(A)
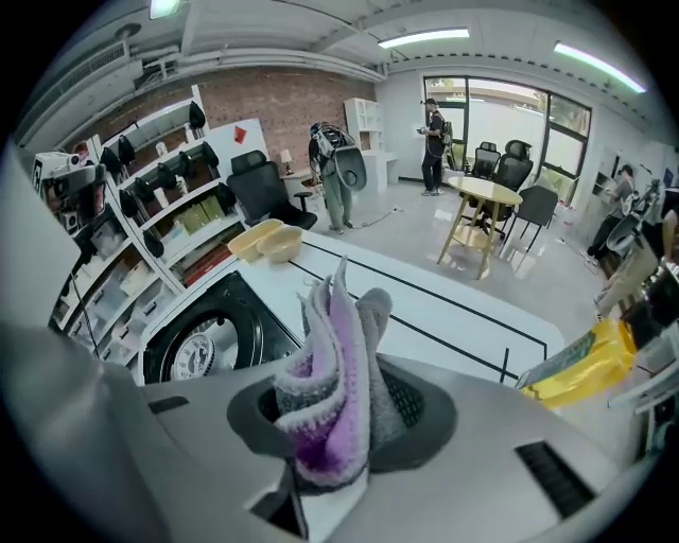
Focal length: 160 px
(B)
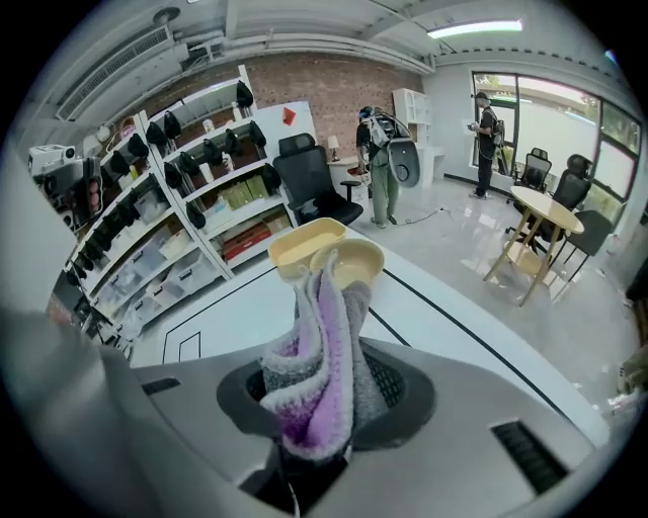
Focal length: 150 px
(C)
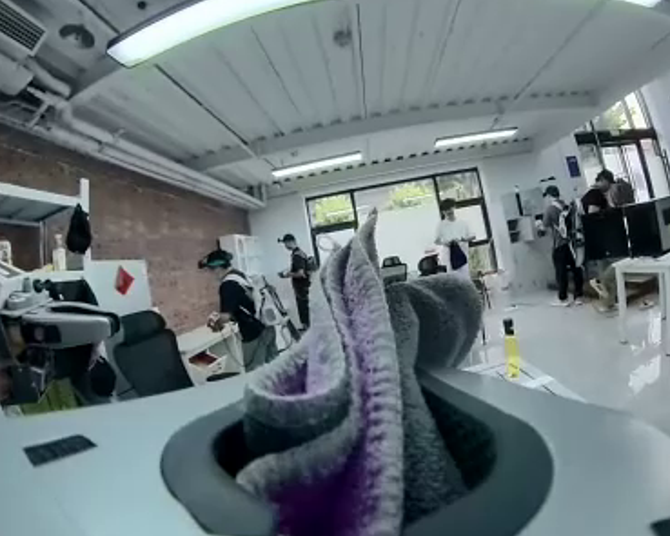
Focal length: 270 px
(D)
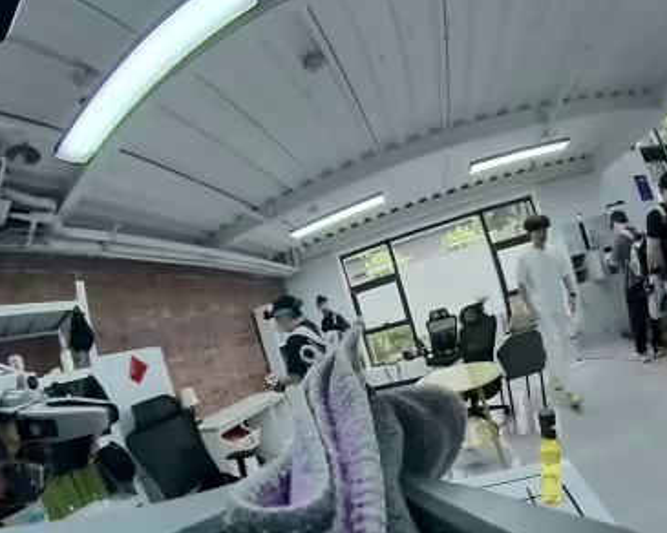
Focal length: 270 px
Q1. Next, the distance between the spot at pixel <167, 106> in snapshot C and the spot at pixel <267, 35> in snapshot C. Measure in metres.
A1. I'd say 1.28 m.

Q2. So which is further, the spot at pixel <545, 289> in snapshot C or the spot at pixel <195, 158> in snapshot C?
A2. The spot at pixel <545, 289> in snapshot C, by depth.

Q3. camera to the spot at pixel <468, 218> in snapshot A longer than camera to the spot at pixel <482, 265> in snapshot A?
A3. yes

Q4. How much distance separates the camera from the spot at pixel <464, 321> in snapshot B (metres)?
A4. The depth is 0.17 m.

